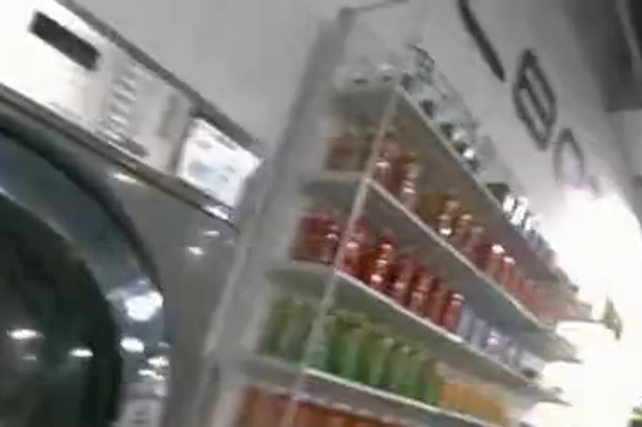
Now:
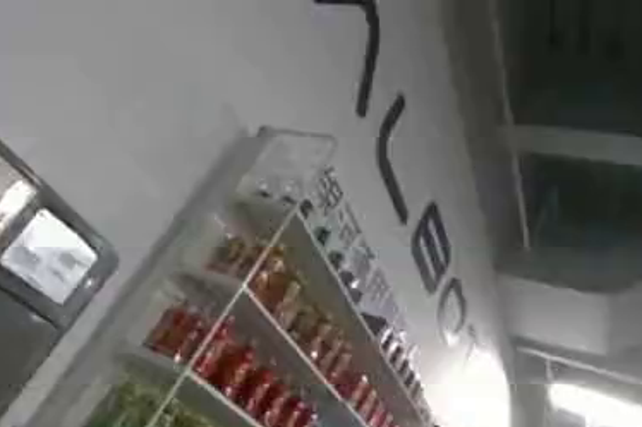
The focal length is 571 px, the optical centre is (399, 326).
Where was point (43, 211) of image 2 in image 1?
[199, 121]
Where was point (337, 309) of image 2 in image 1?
[458, 183]
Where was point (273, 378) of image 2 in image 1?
[413, 264]
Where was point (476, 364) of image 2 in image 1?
[602, 214]
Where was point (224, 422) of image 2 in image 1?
[378, 314]
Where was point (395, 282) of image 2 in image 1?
[504, 144]
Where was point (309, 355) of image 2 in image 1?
[442, 235]
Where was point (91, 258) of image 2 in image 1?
[248, 157]
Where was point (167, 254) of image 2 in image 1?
[289, 163]
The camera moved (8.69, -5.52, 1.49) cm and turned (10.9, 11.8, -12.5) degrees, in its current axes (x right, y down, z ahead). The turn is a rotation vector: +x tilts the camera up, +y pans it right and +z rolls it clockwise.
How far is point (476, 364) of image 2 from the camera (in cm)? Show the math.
Match in image 1: (602, 214)
Lens distortion: small
Without the rotation = (602, 214) rotated by (-10.9, -11.8, 12.5) degrees = (482, 358)
Parallax in x = 482 - 476 = 6 px, too small to triangulate
Estimated depth ≈ 546.2 cm
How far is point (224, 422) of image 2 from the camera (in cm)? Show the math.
Match in image 1: (378, 314)
Lens distortion: small
Without the rotation = (378, 314) rotated by (-10.9, -11.8, 12.5) degrees = (248, 407)
Parallax in x = 248 - 224 = 24 px
Pixels from centre = 248 - 399 = -151 px
Depth = (focal length · move right - pixels from centre · move ahead) / parallax = (571 · 8.69 - (-151) · 1.49) / 24 = (4961.99 - (-224.99)) / 24 = 5186.98 / 24 = 216.1 cm
